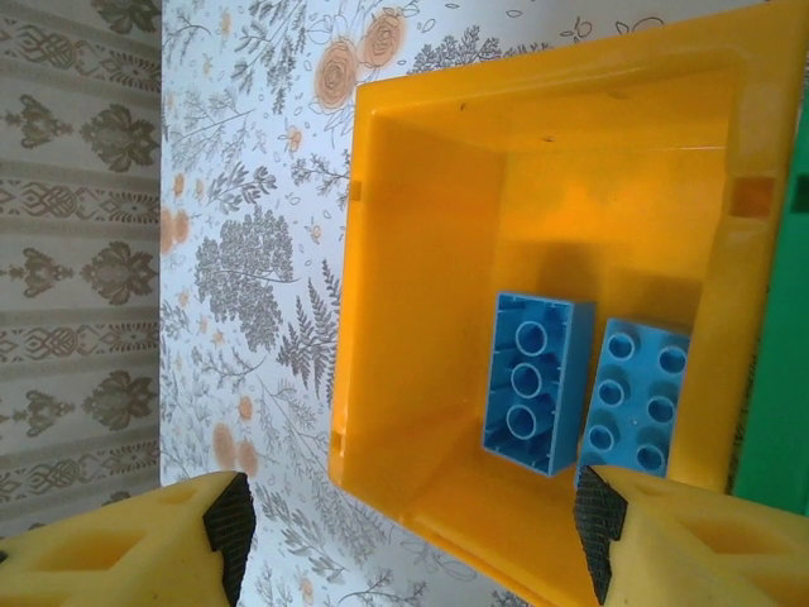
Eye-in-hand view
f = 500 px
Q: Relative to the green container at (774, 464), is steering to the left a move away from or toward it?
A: Away from
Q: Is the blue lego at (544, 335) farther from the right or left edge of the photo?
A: Left
